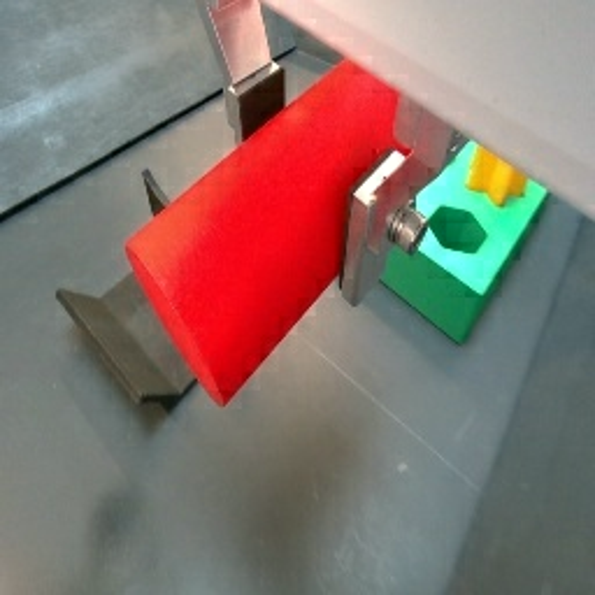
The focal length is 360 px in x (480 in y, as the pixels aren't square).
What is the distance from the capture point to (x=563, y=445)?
23.3cm

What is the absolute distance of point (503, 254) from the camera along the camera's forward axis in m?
0.308

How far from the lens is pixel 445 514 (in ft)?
0.805

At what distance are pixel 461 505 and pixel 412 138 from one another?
0.216 m

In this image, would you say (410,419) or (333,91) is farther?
(410,419)

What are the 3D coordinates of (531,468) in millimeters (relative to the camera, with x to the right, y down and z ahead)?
(158, 85, 236)

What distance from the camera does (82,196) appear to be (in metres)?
0.429

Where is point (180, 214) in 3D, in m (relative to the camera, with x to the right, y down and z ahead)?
(-0.035, -0.019, 0.113)

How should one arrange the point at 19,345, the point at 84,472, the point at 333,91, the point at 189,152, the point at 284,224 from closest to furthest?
the point at 284,224 < the point at 333,91 < the point at 84,472 < the point at 19,345 < the point at 189,152

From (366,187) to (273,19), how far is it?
63.6 centimetres

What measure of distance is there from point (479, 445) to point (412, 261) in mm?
123

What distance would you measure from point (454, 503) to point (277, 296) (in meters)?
0.207

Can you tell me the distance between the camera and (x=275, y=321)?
0.391ft

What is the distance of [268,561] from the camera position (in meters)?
0.230

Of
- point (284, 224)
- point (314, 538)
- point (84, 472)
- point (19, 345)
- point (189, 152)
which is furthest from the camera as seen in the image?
point (189, 152)

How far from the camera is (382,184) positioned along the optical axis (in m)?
0.109

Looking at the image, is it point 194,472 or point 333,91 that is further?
point 194,472

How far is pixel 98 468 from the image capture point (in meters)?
0.261

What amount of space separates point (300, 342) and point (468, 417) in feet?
0.465

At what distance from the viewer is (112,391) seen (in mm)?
294

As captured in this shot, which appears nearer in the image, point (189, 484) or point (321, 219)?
point (321, 219)

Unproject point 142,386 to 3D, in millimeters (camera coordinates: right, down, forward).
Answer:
(-106, 48, 260)

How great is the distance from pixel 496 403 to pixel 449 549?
0.337 feet
